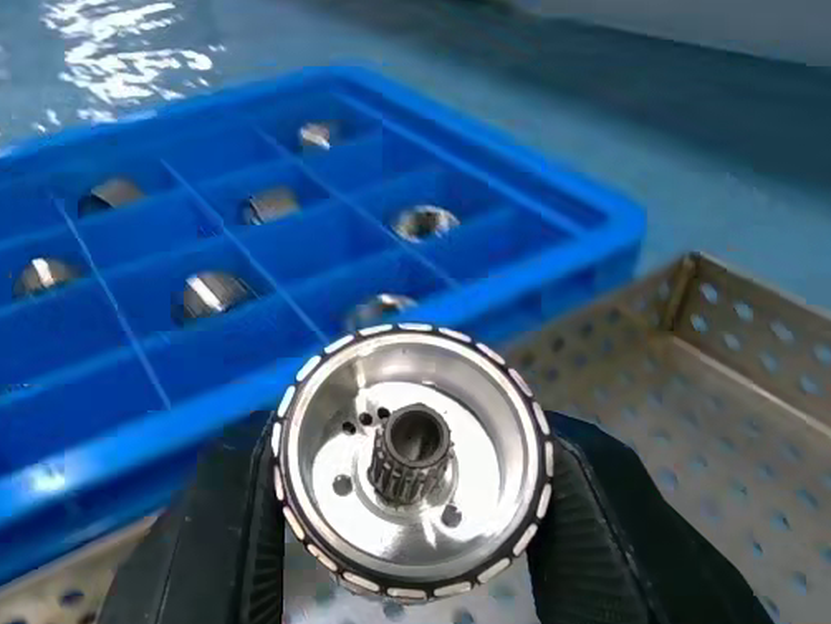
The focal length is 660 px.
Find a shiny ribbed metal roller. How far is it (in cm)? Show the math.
Position in the image: (413, 444)
Opposite edges: (412, 325), (412, 601)
Span in pixels = 601 - 325 = 276 px
Actual span: about 3.5 cm
Distance = focal length * actual span / span in pixels = 660 * 3.5 / 276 = 8.4 cm
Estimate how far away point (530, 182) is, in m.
0.281
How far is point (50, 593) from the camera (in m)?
0.175
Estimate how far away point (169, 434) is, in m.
0.181
